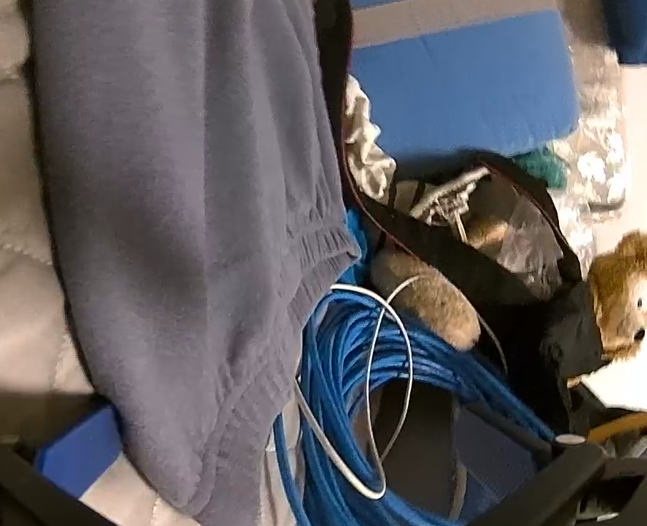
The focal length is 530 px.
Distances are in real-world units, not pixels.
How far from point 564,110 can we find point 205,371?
0.62m

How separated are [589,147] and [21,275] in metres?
0.82

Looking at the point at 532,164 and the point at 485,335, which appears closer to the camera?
the point at 485,335

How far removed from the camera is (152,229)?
0.14 metres

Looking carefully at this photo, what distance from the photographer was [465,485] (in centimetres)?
40.6

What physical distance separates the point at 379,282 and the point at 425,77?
0.785ft

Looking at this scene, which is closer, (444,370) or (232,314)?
(232,314)

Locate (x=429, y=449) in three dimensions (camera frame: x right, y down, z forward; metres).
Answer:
(0.097, 0.168, 0.452)

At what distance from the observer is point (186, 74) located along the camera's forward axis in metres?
0.16

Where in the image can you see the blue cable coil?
(366, 441)

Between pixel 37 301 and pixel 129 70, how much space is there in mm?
66

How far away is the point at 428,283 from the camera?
50.1cm

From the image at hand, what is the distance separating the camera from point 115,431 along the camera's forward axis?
0.441ft

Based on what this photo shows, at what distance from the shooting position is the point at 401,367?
475 mm

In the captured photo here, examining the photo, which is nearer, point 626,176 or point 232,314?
point 232,314

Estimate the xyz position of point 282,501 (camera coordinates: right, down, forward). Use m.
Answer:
(-0.020, 0.125, 0.258)

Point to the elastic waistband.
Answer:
[295,314]

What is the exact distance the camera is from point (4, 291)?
0.11 meters

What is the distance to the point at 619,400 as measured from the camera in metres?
1.02
